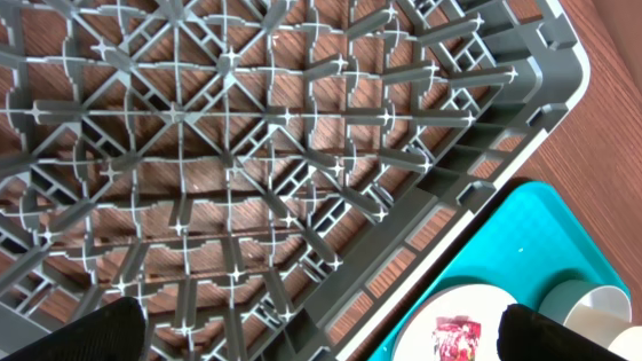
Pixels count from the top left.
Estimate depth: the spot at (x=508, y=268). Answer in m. 0.453 meters.
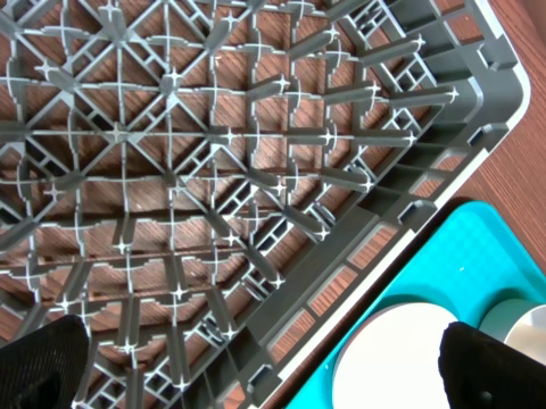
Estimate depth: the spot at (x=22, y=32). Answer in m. 0.273 meters.
